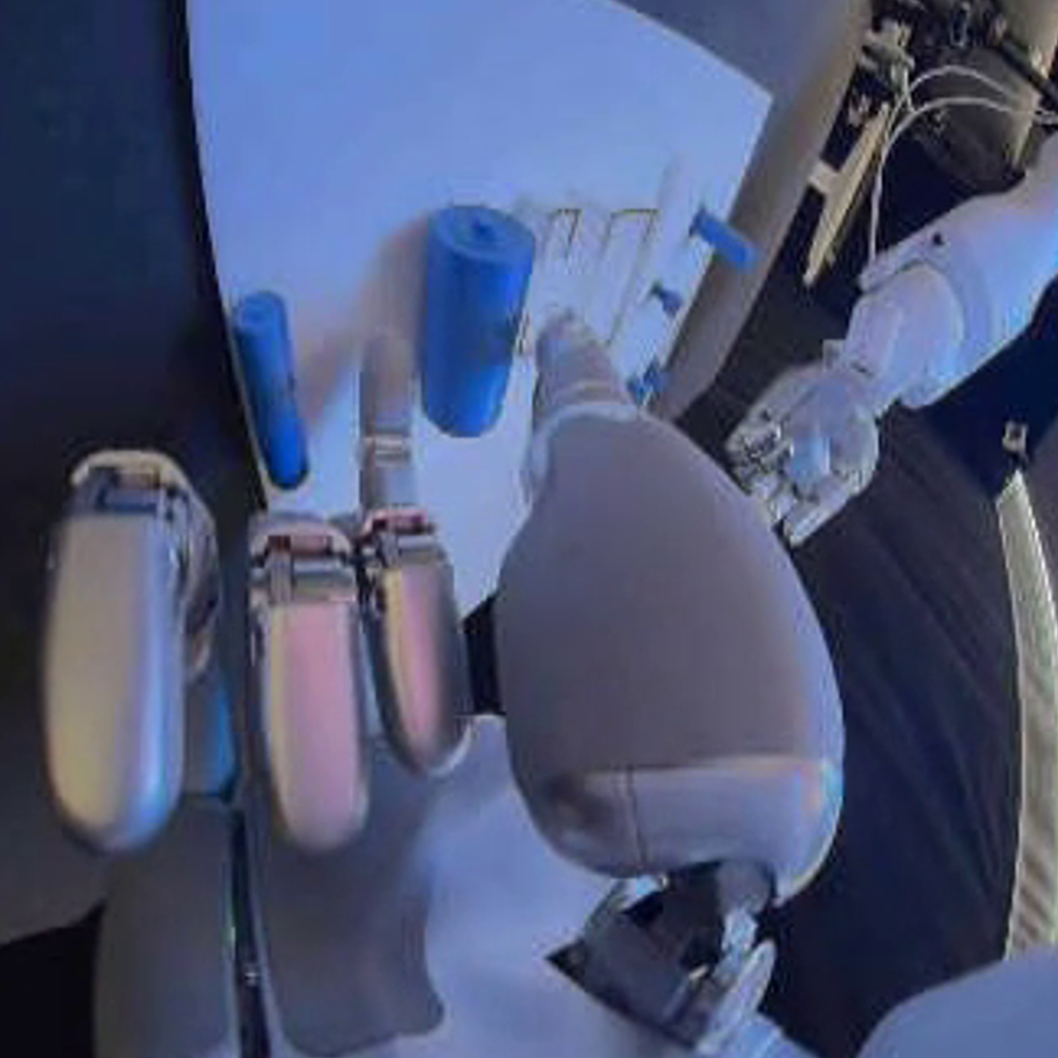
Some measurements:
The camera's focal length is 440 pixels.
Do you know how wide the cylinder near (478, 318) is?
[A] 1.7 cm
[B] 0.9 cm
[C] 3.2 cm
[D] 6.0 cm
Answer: [C] 3.2 cm
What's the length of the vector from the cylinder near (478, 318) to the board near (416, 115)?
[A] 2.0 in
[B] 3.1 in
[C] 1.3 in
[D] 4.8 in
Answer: [A] 2.0 in
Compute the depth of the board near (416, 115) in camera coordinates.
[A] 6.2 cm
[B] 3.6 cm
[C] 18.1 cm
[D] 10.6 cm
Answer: [D] 10.6 cm
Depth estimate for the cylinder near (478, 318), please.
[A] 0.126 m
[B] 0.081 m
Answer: [A] 0.126 m
